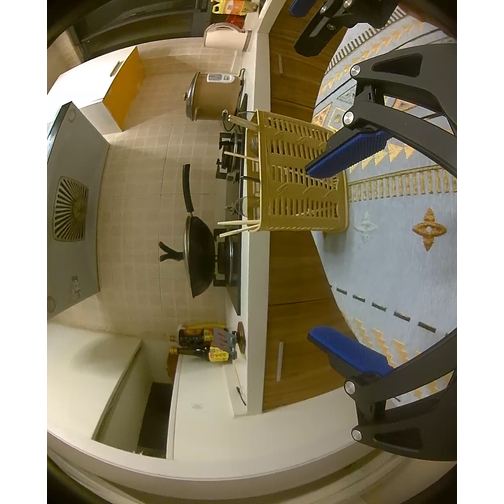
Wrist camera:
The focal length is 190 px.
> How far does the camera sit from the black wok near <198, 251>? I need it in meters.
roughly 0.613 meters
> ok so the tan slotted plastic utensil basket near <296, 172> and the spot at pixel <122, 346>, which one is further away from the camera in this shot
the spot at pixel <122, 346>
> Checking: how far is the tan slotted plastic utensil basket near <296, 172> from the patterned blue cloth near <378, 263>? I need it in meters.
roughly 0.165 meters
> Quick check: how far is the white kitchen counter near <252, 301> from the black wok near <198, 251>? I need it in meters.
roughly 0.272 meters
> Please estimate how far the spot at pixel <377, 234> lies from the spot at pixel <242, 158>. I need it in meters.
roughly 0.430 meters
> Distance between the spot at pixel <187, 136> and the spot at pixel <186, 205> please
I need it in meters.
roughly 0.595 meters
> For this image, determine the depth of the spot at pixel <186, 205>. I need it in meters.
roughly 0.638 meters
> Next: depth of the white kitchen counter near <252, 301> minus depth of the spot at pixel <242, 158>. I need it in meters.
roughly -0.068 meters
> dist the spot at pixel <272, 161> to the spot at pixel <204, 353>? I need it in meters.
roughly 0.771 meters
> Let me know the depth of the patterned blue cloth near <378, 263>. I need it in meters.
roughly 0.219 meters
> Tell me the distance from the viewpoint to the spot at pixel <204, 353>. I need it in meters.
roughly 0.725 meters
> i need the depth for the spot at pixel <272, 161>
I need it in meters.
roughly 0.234 meters
